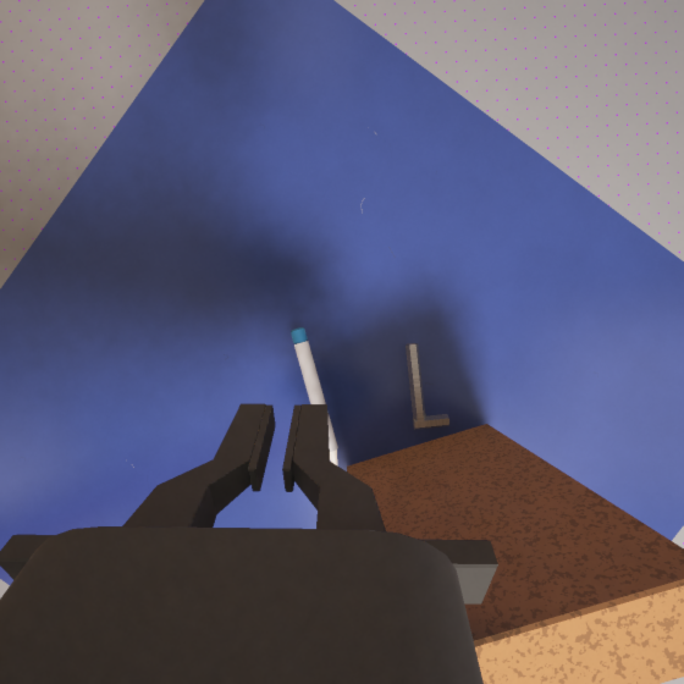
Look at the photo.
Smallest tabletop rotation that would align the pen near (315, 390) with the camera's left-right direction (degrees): 74
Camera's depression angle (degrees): 89
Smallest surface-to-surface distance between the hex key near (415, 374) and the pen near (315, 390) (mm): 48
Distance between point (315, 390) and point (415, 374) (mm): 61
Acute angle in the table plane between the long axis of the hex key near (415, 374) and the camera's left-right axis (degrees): 84
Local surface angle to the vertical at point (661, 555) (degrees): 0
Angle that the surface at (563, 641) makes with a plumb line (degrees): 90
